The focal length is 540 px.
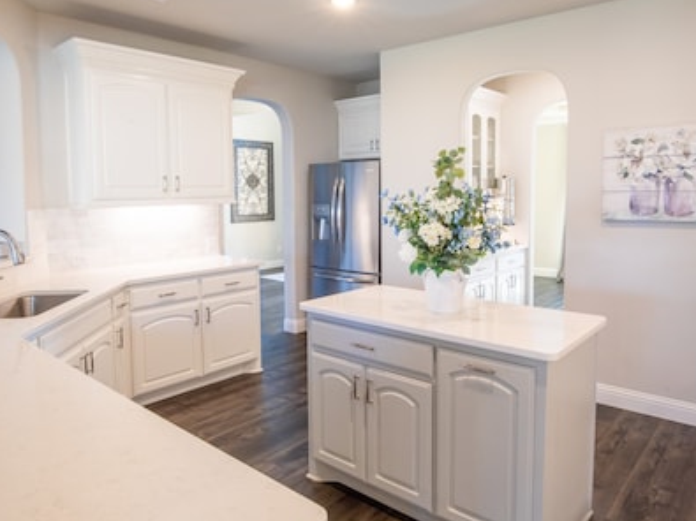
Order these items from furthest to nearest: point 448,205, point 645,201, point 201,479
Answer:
point 645,201
point 448,205
point 201,479

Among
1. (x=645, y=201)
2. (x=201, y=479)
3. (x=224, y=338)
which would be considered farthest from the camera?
(x=224, y=338)

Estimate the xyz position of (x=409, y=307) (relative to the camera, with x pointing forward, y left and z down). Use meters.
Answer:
(2.50, -0.28, 0.21)

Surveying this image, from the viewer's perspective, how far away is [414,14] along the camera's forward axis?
348 cm

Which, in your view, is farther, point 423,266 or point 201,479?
point 423,266

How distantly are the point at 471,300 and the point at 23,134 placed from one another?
2.80 metres

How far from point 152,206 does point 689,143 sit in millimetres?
3525

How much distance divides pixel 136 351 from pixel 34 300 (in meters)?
0.67

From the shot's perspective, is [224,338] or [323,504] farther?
[224,338]

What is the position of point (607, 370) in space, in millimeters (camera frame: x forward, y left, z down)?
(3535, -1654, 693)

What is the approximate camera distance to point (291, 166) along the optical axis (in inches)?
201

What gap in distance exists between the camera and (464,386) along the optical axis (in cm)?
208

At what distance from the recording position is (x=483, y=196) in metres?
2.27

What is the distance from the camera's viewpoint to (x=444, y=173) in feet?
7.41

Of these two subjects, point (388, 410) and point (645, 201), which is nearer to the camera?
point (388, 410)

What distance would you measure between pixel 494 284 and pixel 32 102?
12.1 feet

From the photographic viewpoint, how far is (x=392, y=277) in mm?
4614

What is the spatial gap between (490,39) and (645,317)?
214 centimetres

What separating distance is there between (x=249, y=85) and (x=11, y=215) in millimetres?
2209

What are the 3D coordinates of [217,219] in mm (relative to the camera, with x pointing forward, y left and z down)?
(4446, 1072, -349)

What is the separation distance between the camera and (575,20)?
3.40 meters

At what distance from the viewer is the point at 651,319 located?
3.34 metres

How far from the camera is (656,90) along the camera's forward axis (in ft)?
10.4
